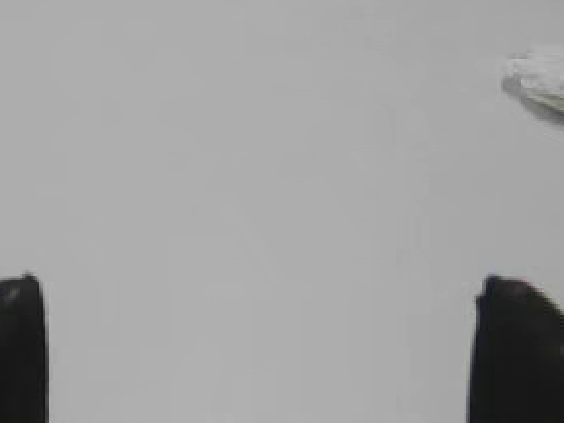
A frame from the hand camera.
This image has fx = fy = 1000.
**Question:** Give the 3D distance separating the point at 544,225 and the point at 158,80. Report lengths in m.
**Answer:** 0.189 meters

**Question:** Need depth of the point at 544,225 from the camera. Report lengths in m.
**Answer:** 0.429 meters

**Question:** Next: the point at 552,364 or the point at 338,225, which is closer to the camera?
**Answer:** The point at 552,364

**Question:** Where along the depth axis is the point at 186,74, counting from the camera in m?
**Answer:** 0.480 meters

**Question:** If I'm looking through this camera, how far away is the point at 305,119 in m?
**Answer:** 0.464 meters

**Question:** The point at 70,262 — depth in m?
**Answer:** 0.416 meters

